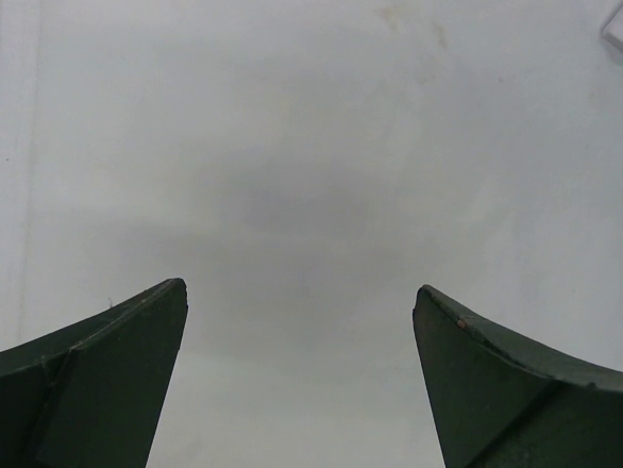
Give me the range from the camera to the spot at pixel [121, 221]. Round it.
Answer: About 0.24 meters from the camera.
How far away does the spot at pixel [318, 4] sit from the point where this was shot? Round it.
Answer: 0.24 meters from the camera.
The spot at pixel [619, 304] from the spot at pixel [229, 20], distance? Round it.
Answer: Roughly 0.35 meters.
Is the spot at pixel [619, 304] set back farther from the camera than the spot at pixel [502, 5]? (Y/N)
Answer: Y
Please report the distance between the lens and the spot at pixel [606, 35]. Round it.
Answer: Depth: 0.28 meters.
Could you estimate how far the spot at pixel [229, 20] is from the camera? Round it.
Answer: The spot at pixel [229, 20] sits about 0.23 meters away.
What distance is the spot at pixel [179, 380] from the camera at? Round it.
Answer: 0.27 meters, roughly.
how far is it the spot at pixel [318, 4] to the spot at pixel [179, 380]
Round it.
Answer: Roughly 0.25 meters.
